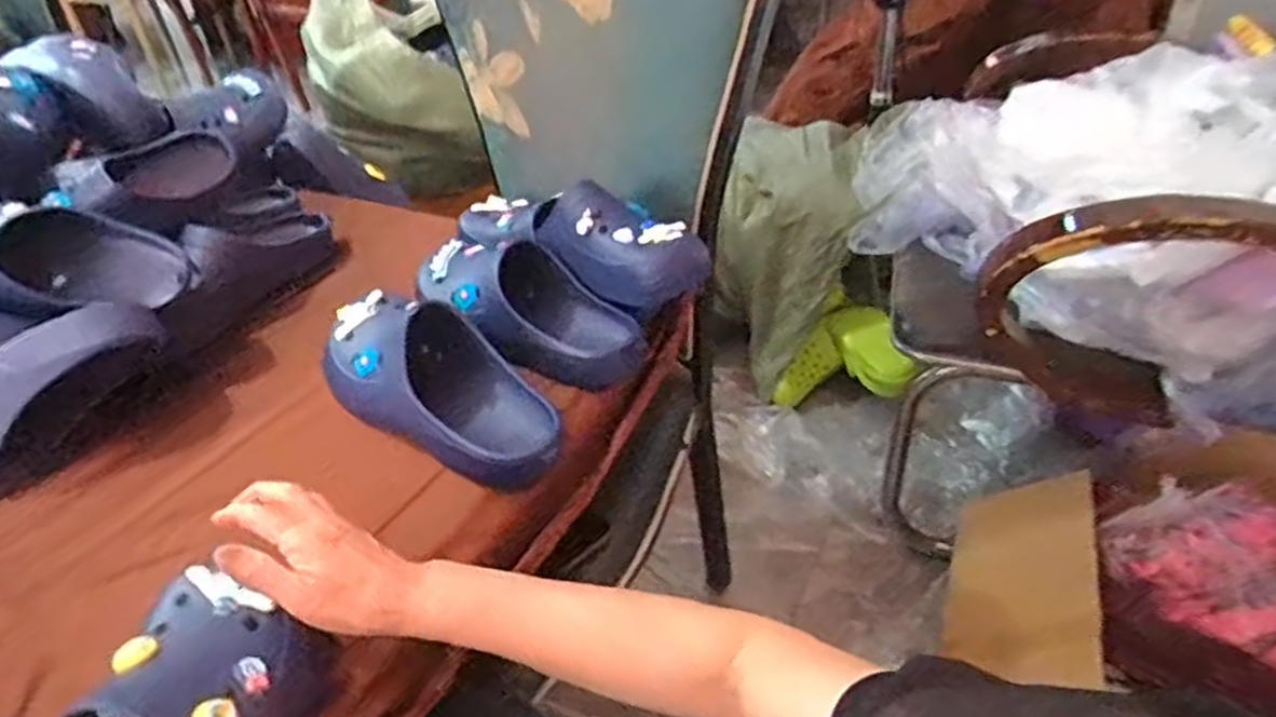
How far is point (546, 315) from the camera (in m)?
0.749
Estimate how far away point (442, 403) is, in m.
0.666
